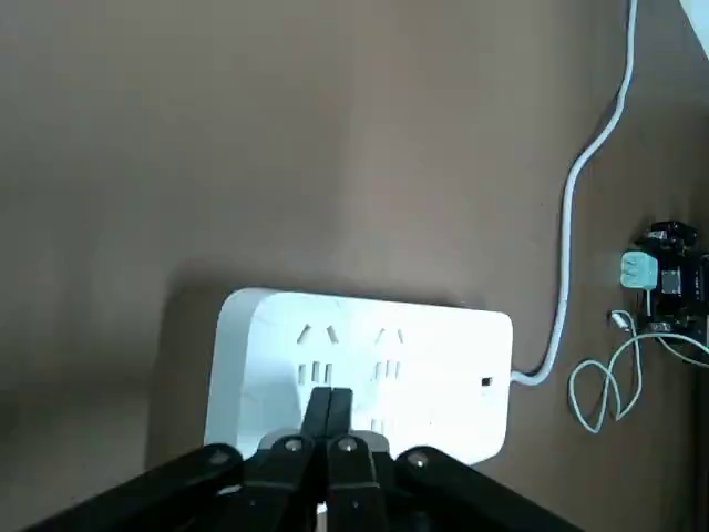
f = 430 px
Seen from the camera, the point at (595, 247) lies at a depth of 17.4 inches.
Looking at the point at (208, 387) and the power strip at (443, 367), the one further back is the power strip at (443, 367).
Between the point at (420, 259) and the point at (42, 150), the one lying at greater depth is the point at (420, 259).
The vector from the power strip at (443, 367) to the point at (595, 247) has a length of 12.3 inches.
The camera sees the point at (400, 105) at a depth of 9.5 inches.
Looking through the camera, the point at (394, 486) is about 4.0 inches away.
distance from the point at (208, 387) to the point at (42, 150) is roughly 3.9 inches
